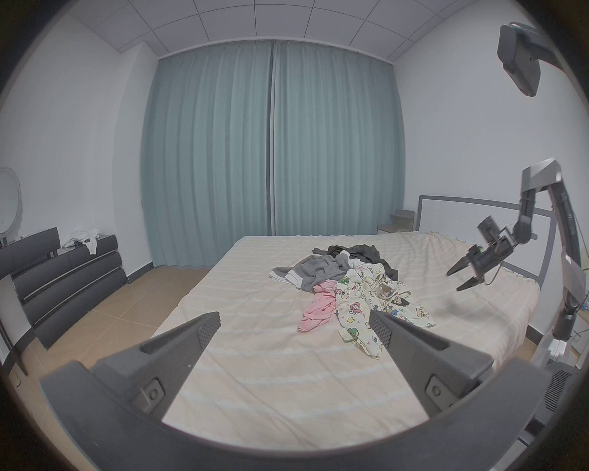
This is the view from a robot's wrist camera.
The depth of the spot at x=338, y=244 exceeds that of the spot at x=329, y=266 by 0.67m.
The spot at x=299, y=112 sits 1.47m from the camera.
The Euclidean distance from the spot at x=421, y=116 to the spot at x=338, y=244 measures 1.88m.
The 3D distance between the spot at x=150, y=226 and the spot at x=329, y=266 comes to 2.15m.
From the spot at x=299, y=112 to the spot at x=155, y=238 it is 2.25m.
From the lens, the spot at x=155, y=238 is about 1.59m away.
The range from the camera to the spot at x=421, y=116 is 1.27m.
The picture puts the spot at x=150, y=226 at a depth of 1.55m.
